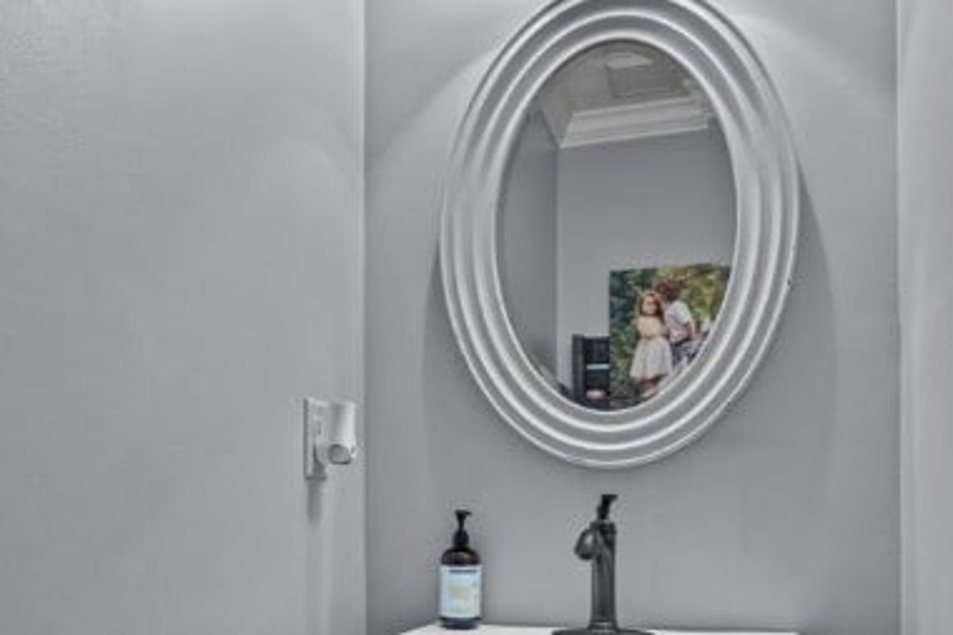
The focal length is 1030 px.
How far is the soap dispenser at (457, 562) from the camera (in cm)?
162.5
